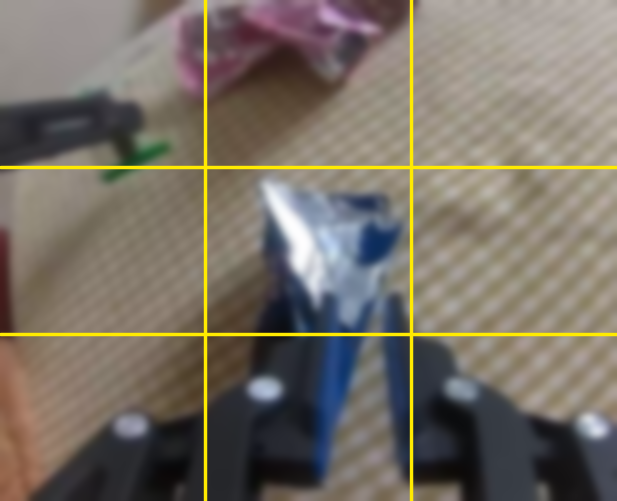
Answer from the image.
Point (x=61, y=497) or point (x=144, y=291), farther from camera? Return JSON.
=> {"result": "point (x=144, y=291)"}
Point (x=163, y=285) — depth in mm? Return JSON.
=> {"result_mm": 223}
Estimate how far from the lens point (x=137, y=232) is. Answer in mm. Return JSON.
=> {"result_mm": 246}
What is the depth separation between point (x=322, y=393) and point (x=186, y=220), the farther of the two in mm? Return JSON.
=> {"result_mm": 157}
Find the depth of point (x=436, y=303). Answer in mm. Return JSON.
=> {"result_mm": 170}
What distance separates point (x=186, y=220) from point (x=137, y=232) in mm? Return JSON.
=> {"result_mm": 37}
